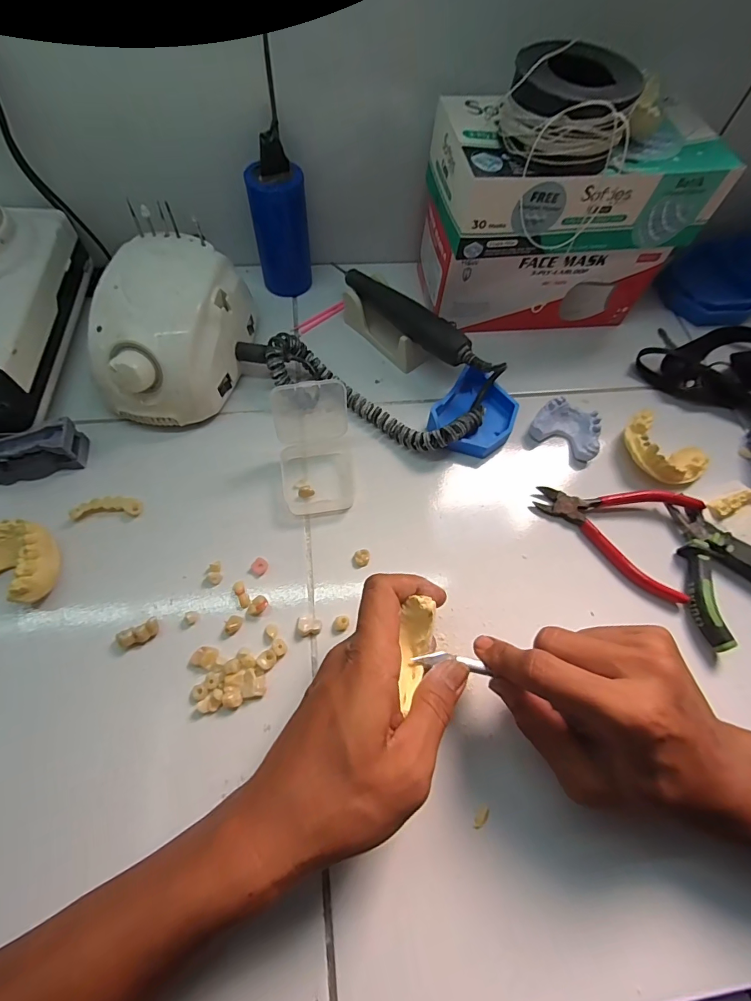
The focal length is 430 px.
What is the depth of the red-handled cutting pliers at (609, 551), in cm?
33.8
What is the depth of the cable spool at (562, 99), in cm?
29.7
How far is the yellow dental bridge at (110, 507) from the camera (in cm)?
32.8
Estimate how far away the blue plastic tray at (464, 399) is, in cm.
37.3
